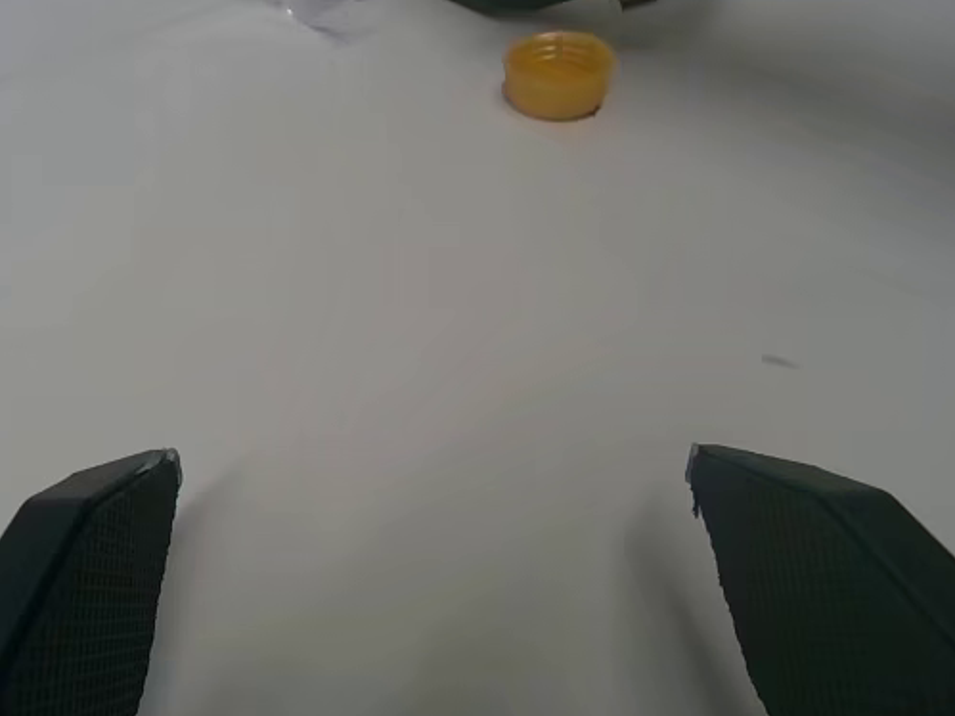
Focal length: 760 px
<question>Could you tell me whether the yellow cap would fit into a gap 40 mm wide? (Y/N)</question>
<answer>Y</answer>
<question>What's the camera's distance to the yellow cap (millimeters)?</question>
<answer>about 214 mm</answer>
